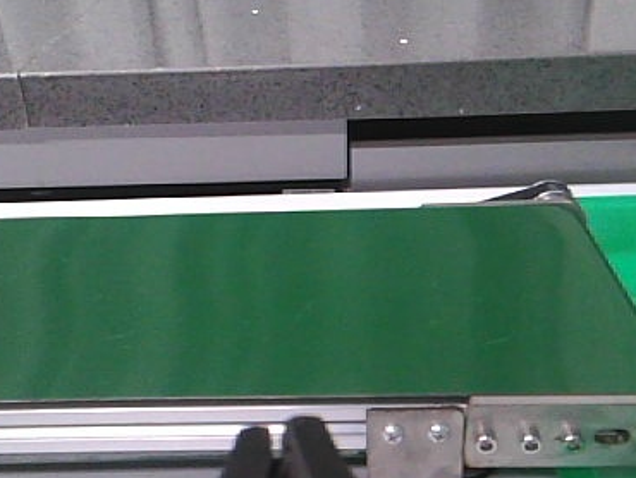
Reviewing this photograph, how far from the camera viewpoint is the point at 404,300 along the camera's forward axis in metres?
0.350

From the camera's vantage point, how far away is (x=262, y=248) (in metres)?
0.392

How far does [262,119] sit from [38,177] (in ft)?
0.564

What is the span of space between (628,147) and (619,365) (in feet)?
1.121

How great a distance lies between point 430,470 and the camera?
0.302 meters

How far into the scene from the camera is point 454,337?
32.5 centimetres

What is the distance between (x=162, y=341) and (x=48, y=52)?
1.195 ft

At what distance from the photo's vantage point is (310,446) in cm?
10.3

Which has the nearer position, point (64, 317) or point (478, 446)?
point (478, 446)

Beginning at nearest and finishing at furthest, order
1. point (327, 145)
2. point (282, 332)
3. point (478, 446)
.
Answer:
point (478, 446) → point (282, 332) → point (327, 145)

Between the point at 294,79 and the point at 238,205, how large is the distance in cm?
9.8

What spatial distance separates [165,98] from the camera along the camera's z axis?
1.881ft

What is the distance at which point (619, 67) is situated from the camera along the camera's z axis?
56.6 centimetres

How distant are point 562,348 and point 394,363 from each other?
6.2 centimetres

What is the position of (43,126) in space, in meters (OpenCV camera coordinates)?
(-0.190, -0.078, 0.581)

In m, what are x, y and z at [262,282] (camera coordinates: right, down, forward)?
(-0.024, 0.019, 0.364)

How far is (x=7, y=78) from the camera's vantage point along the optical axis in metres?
0.565

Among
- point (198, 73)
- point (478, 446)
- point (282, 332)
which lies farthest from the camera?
point (198, 73)

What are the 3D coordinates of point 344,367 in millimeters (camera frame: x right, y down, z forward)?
(10, 47, 310)

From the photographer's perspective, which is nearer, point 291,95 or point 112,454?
point 112,454

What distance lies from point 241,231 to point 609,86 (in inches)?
11.68

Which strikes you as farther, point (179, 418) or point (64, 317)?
point (64, 317)

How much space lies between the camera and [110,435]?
29.6 centimetres
